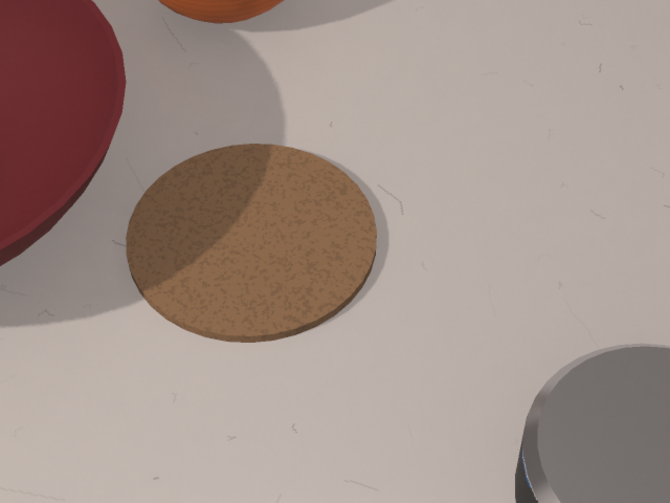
the coaster located at (251, 242) z distance from camera: 517 millimetres
pixel (209, 370)/pixel (669, 493) closer to camera: pixel (669, 493)
depth of pixel (335, 209): 527 millimetres
pixel (269, 202) camera distance: 529 millimetres
range to pixel (606, 332): 494 millimetres
